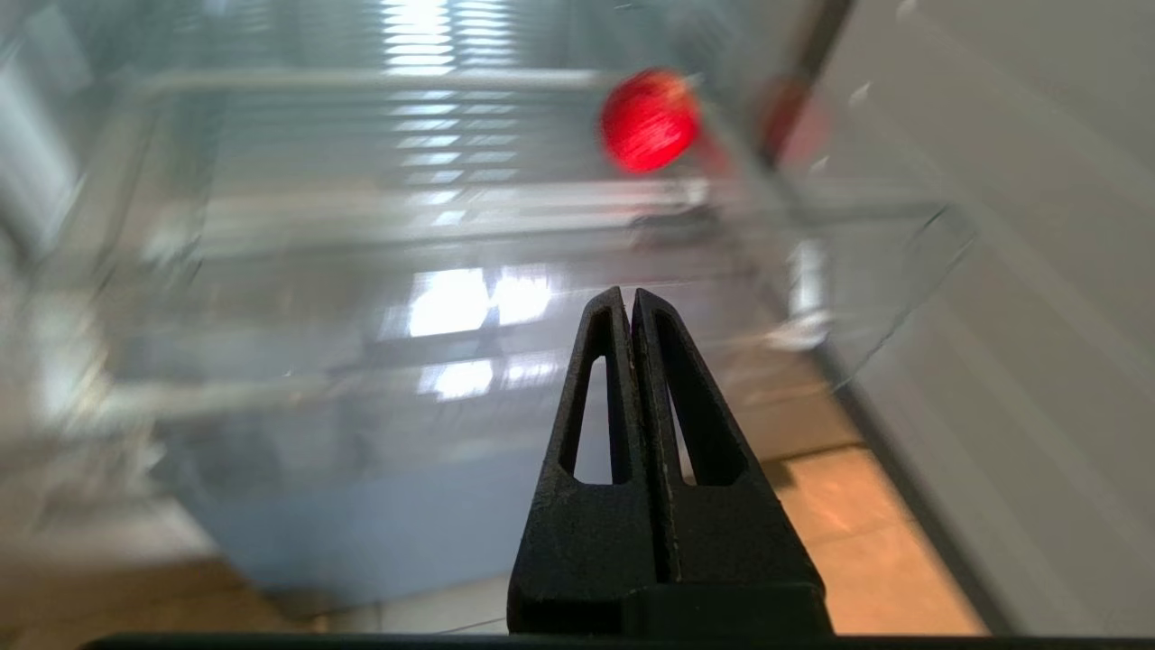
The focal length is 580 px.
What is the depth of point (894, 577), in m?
1.244
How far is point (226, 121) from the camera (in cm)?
44.5
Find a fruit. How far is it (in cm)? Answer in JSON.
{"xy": [651, 119], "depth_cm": 44.9}
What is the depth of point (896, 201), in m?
0.350
